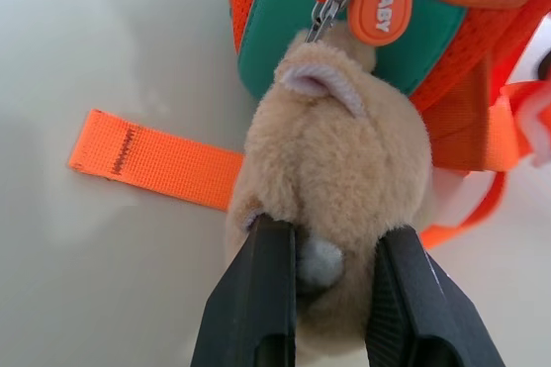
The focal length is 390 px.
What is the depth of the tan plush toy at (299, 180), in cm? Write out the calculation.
Actual size ≈ 3.4 cm
Endpoints: (245, 152), (392, 229)
Size in pixels = √((392 - 245)² + (229 - 152)²) = 166 px
Depth = focal length × actual size / size in pixels = 390 × 3.4 / 166 = 8.0 cm
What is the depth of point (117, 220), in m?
0.133
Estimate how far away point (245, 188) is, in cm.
8.6
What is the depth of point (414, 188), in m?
0.080
